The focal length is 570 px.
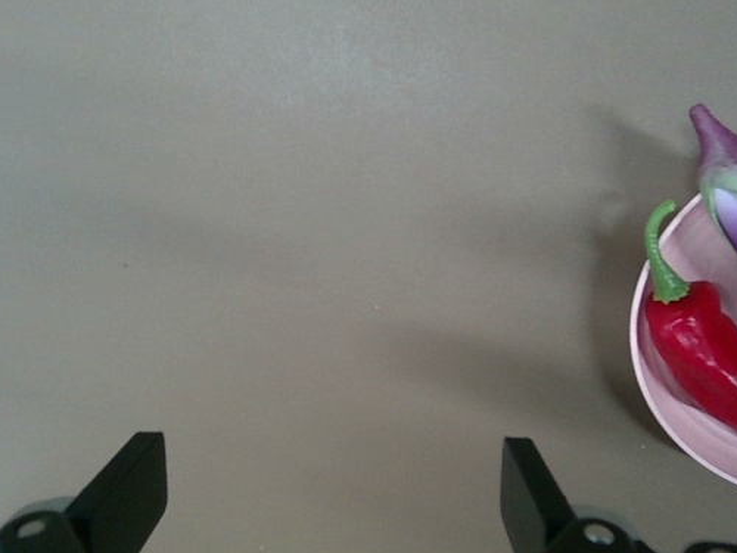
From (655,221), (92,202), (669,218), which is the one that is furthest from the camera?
(92,202)

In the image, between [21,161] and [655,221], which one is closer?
[655,221]

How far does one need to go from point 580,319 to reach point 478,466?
12.0 centimetres

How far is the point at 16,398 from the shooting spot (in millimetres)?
456

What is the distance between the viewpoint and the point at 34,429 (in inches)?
18.09

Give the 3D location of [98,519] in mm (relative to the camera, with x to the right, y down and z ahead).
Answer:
(-55, 49, 117)

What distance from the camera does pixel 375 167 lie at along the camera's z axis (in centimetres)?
35.4

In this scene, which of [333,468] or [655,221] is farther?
[333,468]

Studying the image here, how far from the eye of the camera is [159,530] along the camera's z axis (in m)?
0.454

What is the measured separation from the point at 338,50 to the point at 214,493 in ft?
1.079

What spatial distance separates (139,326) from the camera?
1.368ft

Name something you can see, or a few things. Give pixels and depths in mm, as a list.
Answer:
- pink plate [712, 255]: 316 mm
- chili [725, 366]: 294 mm

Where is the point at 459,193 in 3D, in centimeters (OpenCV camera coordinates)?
(5.5, -5.0, 34.6)

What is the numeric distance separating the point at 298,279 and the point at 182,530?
229 mm

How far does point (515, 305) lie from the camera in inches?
13.92

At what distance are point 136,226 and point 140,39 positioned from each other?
0.411 ft

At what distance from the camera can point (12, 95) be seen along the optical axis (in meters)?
0.397

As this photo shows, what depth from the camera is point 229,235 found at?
1.264 feet
